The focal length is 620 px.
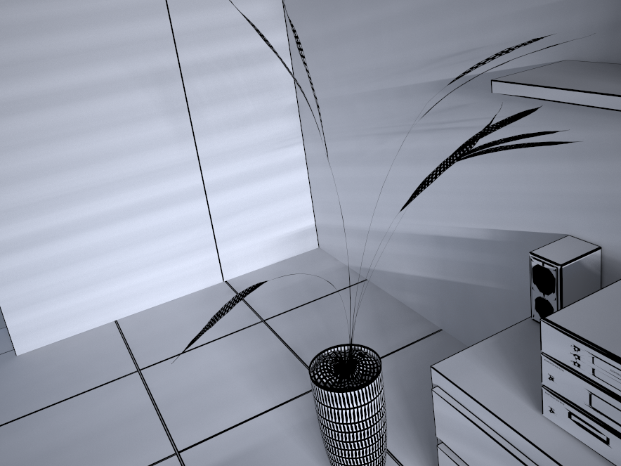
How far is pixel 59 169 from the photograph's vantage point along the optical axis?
113 inches

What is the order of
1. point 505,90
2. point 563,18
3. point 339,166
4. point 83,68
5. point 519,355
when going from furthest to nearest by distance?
point 339,166 > point 83,68 > point 519,355 > point 563,18 > point 505,90

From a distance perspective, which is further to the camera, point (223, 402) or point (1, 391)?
point (1, 391)

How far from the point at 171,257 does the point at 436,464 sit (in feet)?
5.79

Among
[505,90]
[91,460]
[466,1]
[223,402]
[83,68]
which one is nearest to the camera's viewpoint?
[505,90]

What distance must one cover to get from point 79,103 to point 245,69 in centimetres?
84

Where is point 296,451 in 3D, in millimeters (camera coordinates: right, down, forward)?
(-49, 748, 2219)

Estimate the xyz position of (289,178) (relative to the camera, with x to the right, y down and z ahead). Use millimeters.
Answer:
(-116, -304, 3462)

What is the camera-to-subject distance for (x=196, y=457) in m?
2.26

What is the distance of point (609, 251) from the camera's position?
1.80 m

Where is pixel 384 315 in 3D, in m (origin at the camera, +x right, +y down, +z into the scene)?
(0.34, 0.38, 2.92)

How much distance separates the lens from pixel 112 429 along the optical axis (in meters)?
2.46

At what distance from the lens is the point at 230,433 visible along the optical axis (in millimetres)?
2350

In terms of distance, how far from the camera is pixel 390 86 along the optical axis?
251 cm

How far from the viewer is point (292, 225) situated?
3.56 meters

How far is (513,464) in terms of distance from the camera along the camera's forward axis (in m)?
1.54

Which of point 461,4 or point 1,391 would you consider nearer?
point 461,4

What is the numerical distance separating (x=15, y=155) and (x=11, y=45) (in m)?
0.49

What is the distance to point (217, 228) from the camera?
3348 millimetres

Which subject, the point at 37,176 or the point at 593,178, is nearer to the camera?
the point at 593,178

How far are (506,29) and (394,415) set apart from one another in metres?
1.39

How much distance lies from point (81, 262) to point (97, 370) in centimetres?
54

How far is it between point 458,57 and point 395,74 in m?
0.40
